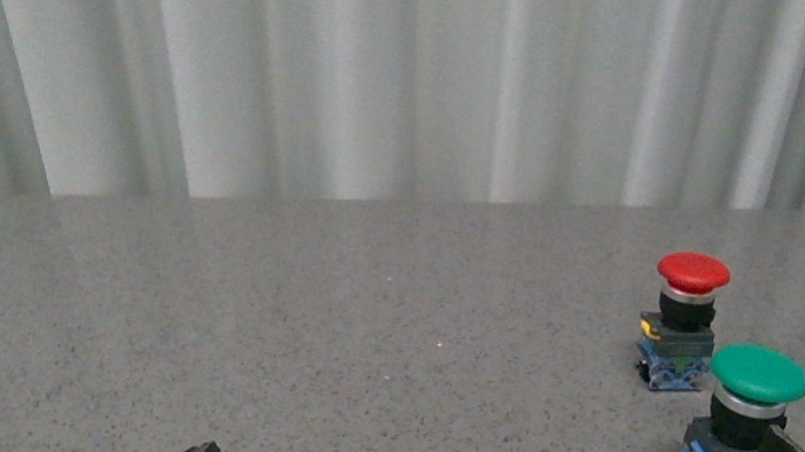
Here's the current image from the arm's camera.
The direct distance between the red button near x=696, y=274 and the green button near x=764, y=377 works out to 0.098 m.
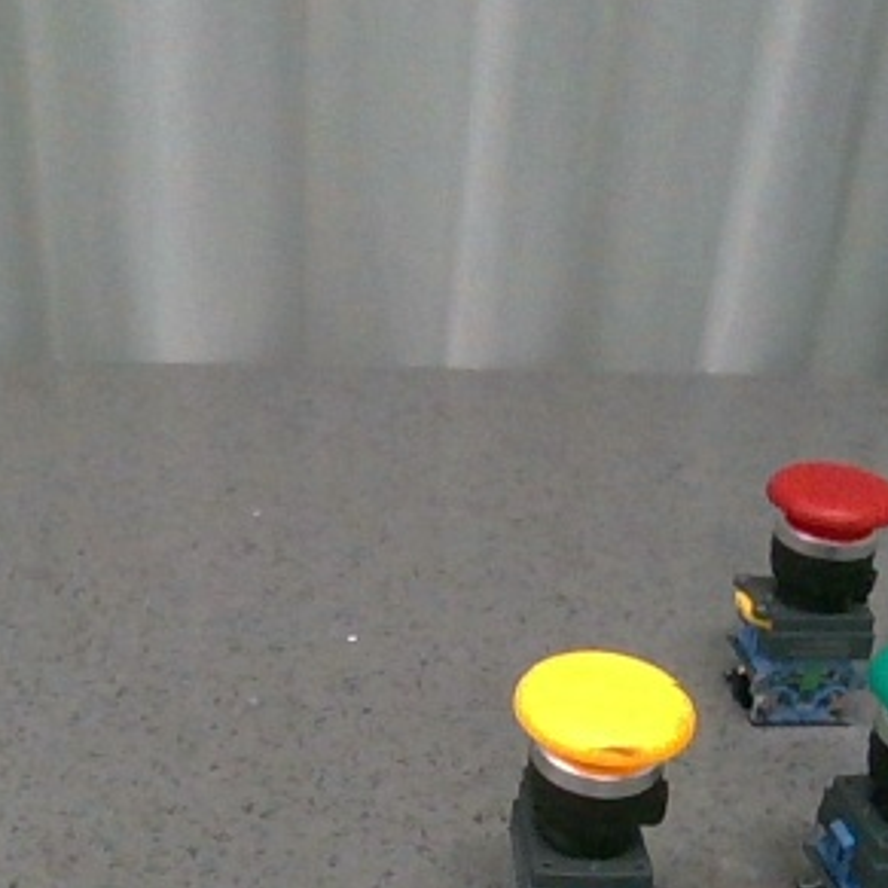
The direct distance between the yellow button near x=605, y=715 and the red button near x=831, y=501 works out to 0.138 m.
